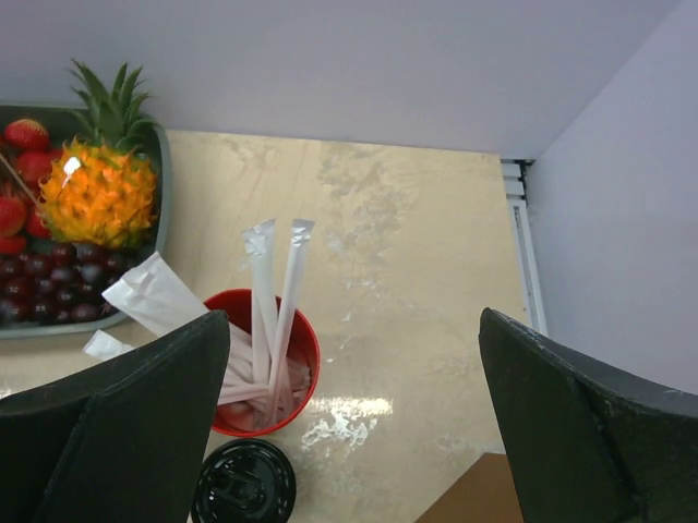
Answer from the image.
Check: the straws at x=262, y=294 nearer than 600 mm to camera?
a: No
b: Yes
b
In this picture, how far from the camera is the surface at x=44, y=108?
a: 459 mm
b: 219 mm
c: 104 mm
a
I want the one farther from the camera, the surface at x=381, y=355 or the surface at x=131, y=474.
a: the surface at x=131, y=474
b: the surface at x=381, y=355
b
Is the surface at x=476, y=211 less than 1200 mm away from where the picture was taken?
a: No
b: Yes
b
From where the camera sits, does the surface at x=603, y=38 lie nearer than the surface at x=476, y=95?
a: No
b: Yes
b
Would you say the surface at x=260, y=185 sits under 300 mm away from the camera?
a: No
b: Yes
a
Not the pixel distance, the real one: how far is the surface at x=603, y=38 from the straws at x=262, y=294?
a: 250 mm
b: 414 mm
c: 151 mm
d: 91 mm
b
